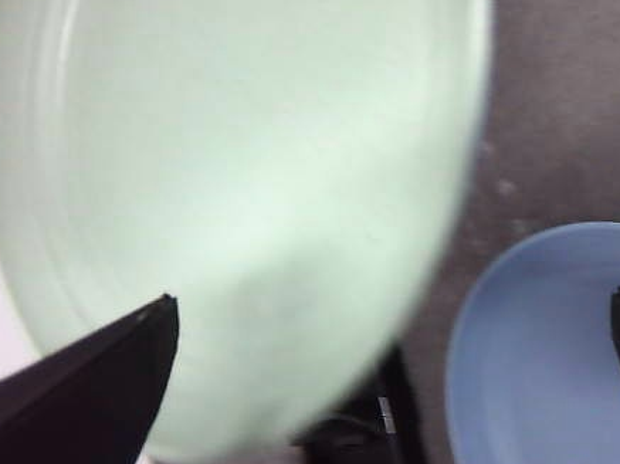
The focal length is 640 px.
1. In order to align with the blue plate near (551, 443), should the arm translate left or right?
right
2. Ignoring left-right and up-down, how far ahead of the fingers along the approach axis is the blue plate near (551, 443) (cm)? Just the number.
15.0
